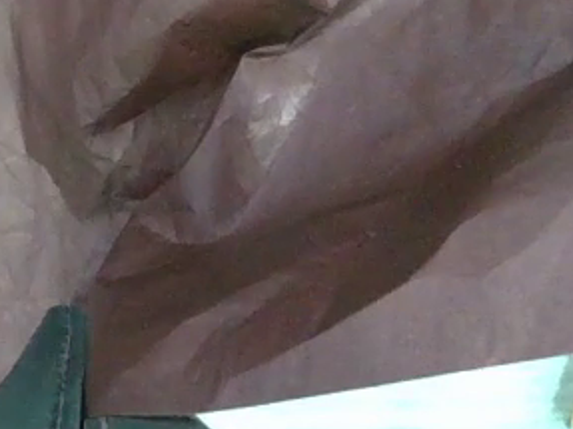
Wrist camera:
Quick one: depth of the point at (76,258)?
22.0 cm.
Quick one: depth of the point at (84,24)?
21.5 cm.
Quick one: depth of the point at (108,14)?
21.6 cm.
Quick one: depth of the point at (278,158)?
21.6 cm.
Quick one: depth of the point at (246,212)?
21.5 cm.
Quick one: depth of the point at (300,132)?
21.7 cm.
